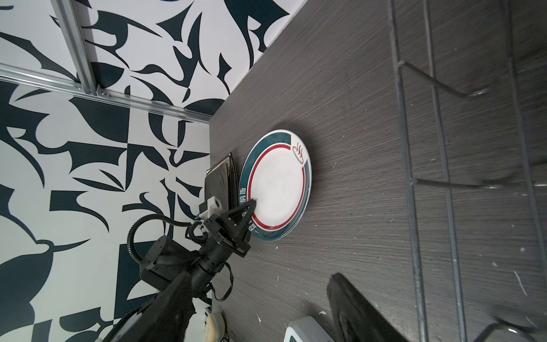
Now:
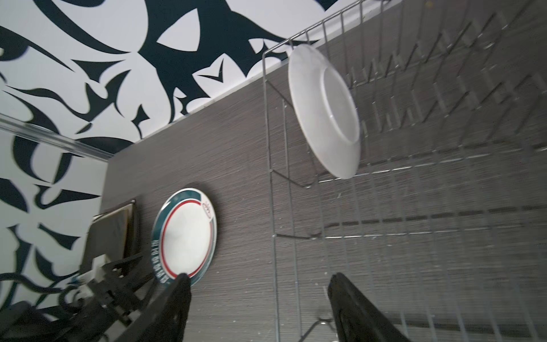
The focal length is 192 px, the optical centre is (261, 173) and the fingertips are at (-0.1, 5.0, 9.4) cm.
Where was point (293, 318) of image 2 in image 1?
[438, 304]
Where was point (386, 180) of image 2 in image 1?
out of view
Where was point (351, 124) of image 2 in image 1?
out of view
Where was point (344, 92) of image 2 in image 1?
out of view
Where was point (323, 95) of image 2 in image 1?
out of view
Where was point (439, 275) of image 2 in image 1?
out of view
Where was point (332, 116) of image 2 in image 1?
out of view
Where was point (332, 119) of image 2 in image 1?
out of view
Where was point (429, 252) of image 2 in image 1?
out of view
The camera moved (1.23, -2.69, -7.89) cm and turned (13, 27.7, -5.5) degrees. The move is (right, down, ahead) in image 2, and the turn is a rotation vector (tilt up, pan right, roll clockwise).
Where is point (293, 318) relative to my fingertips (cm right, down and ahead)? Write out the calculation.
Same point in image 1: (438, 304)
Lens distortion: small, but non-square pixels can throw off triangulation
Estimated depth: about 29.5 cm
Right of the camera: about 5.1 cm
Down from the camera: about 21.0 cm
From the fingertips = (right, down, depth) - fingertips = (5.1, 21.0, 29.5) - (-0.1, 5.0, 9.4) = (5.2, 16.0, 20.1) cm
Would the fingertips close on that exact spot? no
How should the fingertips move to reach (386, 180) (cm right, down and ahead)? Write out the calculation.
Same point in image 1: out of view, so can't triangulate
Estimated depth: about 28.4 cm
Right of the camera = (x - centre x) * depth / focal length = (386 - 261) * 28.4 / 192 = 18.5 cm
Down from the camera = (y - centre y) * depth / focal length = (180 - 173) * 28.4 / 192 = 1.0 cm
From the fingertips = (right, down, depth) - fingertips = (18.5, 1.0, 28.4) - (-0.1, 5.0, 9.4) = (18.6, -4.0, 19.0) cm
Would the fingertips close on that exact spot? no
